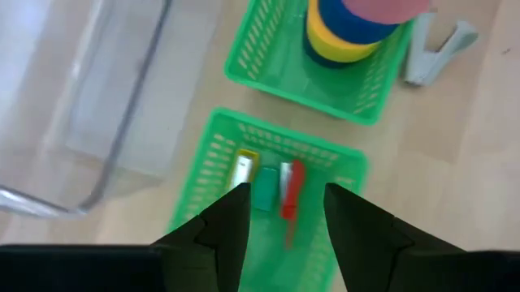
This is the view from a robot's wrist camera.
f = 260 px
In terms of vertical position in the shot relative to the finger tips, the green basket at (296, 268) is further down.
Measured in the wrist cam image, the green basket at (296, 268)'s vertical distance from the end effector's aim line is 11.7 centimetres down.
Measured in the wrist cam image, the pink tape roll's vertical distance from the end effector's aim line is 7.8 centimetres up.
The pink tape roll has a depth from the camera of 15.0 centimetres.
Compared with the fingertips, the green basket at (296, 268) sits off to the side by 1.9 centimetres to the right.
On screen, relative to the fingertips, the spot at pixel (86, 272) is lower.
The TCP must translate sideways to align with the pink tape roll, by 5.9 centimetres to the right.
